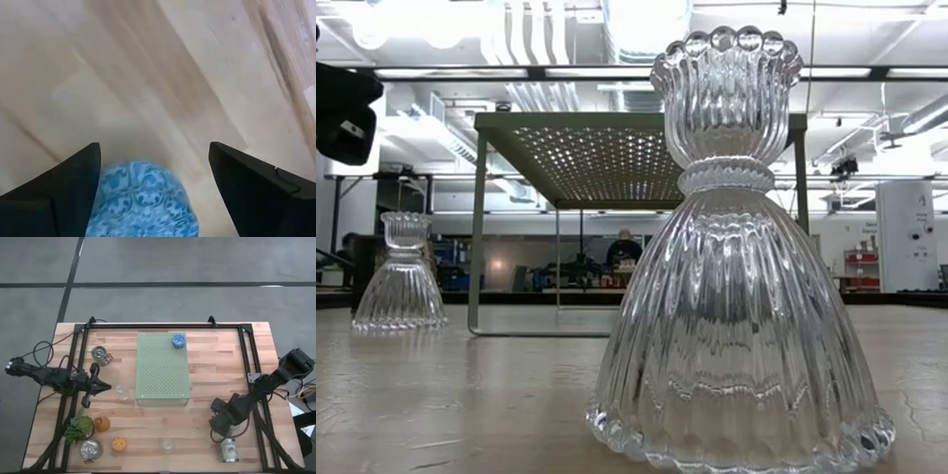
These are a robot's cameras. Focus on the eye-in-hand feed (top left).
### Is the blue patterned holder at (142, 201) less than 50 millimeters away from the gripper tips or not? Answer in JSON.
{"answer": true}

